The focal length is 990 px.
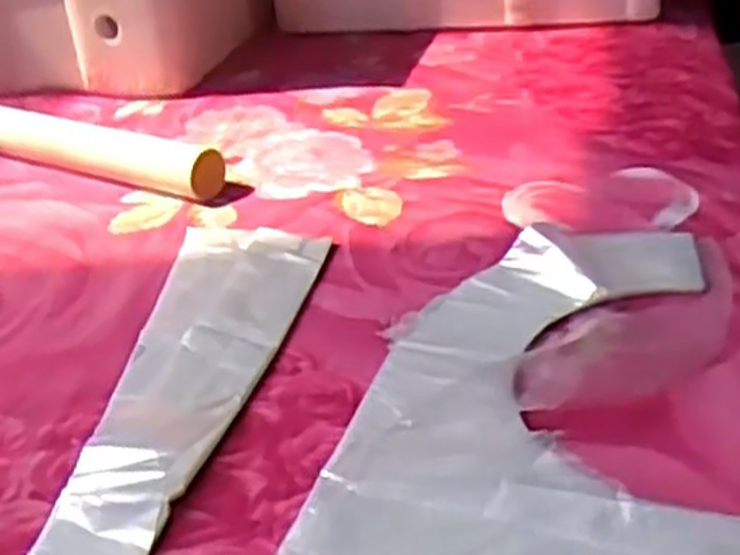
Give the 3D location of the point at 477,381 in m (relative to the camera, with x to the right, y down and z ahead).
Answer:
(0.053, 0.052, 0.493)

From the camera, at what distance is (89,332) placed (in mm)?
575

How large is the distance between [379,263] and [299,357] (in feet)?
0.368

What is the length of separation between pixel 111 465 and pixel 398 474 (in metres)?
0.130

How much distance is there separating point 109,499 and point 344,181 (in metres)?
0.347

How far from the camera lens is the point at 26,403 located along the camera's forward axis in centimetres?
52.3

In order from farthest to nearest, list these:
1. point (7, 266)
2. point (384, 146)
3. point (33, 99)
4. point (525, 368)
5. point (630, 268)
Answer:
1. point (33, 99)
2. point (384, 146)
3. point (7, 266)
4. point (630, 268)
5. point (525, 368)

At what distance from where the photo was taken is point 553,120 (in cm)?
79.8

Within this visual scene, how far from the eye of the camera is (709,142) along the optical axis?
74.0 centimetres

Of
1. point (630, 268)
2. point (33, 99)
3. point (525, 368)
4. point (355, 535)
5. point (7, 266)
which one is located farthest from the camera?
point (33, 99)

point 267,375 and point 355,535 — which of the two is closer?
point 355,535

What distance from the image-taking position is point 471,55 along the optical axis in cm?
94.3

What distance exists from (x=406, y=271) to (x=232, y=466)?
7.72 inches

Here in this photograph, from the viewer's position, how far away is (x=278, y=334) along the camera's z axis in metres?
0.561

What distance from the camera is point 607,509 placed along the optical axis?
0.415 meters

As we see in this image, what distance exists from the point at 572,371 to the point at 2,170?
1.670ft

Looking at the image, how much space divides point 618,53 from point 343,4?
335 mm

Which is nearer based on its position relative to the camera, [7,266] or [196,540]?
[196,540]

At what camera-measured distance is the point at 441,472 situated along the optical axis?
44.3cm

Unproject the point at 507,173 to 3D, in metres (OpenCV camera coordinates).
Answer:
(0.098, -0.075, 0.713)

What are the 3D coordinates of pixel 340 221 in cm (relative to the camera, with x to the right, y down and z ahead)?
(-2.0, -3.8, 67.2)

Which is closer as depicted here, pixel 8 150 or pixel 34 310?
pixel 34 310

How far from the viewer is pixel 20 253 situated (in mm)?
662
